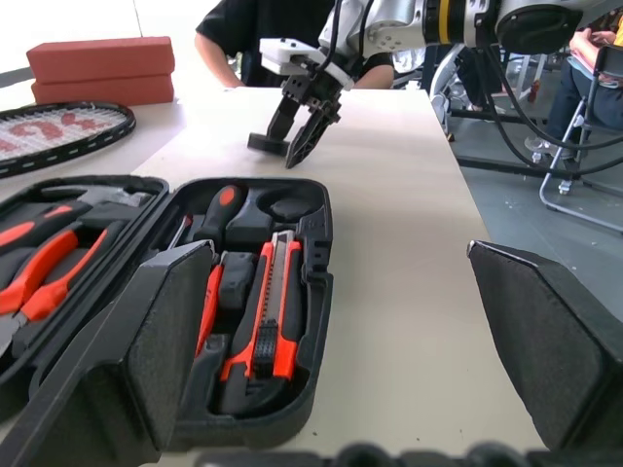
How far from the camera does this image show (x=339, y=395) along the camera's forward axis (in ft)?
0.660

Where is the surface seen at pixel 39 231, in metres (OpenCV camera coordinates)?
(-0.207, -0.003, 0.288)

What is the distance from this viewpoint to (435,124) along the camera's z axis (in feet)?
1.922

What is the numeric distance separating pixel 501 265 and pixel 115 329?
8.0cm

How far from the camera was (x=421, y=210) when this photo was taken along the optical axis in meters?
0.360

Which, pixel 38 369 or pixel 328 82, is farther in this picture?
pixel 328 82

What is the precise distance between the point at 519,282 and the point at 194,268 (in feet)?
0.234

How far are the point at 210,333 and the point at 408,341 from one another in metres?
0.117

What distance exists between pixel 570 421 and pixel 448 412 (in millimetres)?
140

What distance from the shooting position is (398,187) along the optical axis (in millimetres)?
402

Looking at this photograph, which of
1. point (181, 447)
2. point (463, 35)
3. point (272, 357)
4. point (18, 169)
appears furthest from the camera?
point (18, 169)

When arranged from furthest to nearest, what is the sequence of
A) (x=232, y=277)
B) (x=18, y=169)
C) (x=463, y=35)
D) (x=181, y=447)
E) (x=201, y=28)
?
(x=201, y=28)
(x=18, y=169)
(x=463, y=35)
(x=232, y=277)
(x=181, y=447)

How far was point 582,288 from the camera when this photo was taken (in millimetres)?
69

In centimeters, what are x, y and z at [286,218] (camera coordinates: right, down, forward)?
(-2.1, -1.4, 32.0)

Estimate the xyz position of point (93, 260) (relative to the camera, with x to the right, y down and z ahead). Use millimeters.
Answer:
(-148, 17, 258)

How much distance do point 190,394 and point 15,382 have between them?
0.087m

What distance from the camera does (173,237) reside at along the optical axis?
11.68 inches

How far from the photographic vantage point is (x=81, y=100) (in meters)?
0.686

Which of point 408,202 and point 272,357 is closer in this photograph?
point 272,357

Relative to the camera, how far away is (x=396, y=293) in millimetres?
266

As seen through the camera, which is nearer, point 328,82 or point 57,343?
point 57,343

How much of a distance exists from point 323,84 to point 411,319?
0.891 feet

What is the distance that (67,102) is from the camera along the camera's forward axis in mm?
661
